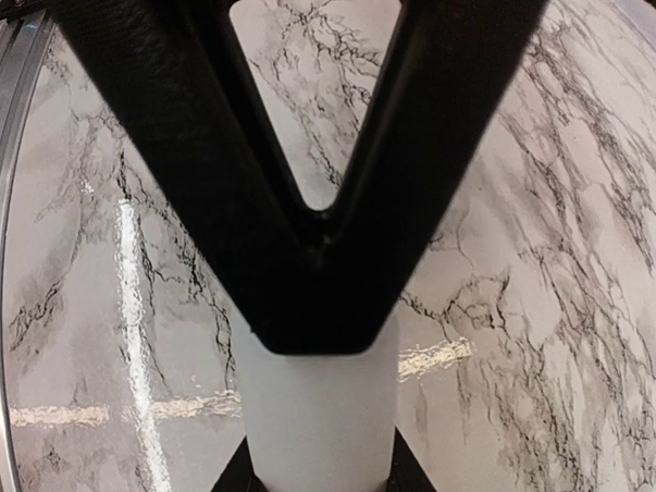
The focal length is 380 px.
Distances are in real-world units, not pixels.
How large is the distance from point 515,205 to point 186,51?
0.649 feet

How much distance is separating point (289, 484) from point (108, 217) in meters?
0.15

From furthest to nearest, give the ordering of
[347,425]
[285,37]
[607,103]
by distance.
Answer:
[607,103]
[285,37]
[347,425]

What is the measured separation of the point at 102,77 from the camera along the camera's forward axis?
1.20 inches

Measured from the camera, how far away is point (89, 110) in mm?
176

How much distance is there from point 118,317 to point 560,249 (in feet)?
0.75

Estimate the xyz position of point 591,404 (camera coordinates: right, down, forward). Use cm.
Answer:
(14.3, 8.4, 15.5)

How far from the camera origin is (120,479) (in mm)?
118

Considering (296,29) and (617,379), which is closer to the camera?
(617,379)

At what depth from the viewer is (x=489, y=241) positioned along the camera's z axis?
0.589 feet

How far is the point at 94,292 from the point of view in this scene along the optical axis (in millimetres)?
144

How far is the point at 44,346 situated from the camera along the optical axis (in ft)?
0.43

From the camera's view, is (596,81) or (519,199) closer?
(519,199)

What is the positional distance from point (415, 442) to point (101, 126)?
0.22 meters

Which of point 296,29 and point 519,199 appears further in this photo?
point 296,29

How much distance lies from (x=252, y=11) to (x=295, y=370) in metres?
0.25

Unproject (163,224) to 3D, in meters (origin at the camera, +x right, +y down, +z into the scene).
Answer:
(-0.075, -0.010, 0.159)

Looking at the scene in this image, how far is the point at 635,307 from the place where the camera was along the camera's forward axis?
0.18 m

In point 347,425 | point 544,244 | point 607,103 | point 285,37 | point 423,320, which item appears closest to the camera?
point 347,425

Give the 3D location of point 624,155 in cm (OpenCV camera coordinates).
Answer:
(23.7, -7.2, 22.8)

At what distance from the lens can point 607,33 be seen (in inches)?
12.23

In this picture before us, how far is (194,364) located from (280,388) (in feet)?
0.31

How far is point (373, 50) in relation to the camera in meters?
0.22
